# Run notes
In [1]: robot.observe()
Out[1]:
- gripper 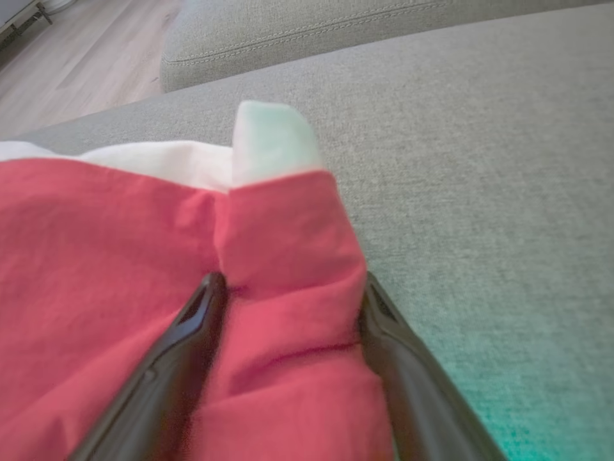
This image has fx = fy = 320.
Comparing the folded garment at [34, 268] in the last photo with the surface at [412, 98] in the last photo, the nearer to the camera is the folded garment at [34, 268] in the last photo.
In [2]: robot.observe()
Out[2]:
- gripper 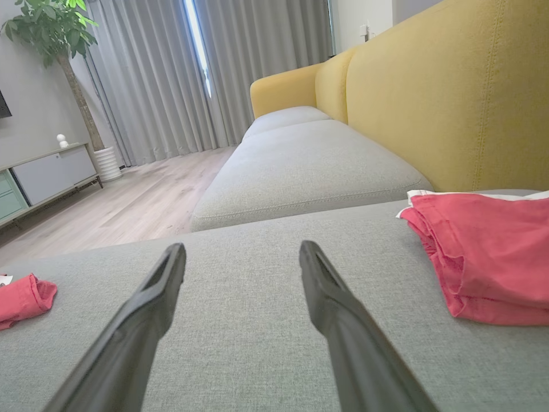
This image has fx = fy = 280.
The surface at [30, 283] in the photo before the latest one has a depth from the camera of 8 centimeters.
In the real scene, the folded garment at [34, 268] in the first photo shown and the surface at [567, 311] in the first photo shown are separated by 15 centimeters, point to point.
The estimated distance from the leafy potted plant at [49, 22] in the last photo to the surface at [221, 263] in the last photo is 349 centimeters.
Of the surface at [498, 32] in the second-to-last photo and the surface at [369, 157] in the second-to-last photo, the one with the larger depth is the surface at [498, 32] in the second-to-last photo.
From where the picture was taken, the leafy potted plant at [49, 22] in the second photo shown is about 248 centimeters away.
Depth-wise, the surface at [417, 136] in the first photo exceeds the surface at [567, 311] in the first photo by 5 centimeters.
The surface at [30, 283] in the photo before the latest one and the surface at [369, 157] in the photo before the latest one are 13 centimeters apart.
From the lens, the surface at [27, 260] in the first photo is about 8 centimeters away.
